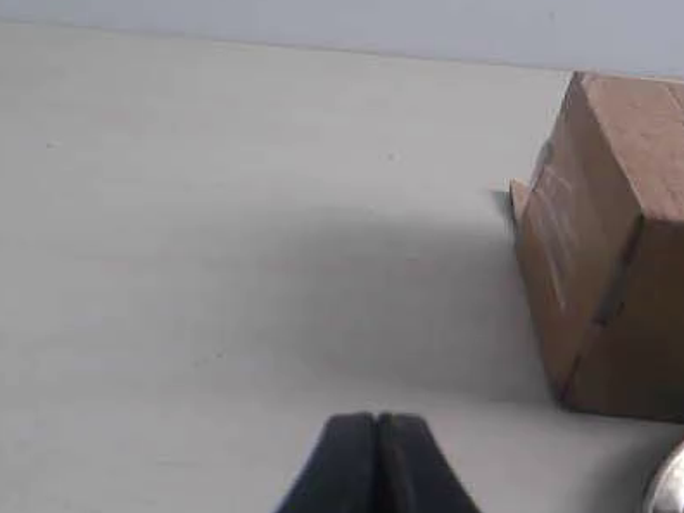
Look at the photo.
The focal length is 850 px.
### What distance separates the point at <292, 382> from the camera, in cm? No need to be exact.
37 cm

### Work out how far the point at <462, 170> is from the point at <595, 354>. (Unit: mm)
214 mm

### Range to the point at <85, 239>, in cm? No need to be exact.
44 cm

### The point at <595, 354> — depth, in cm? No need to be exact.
35 cm

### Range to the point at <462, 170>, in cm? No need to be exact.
54 cm

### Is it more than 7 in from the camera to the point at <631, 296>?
Yes

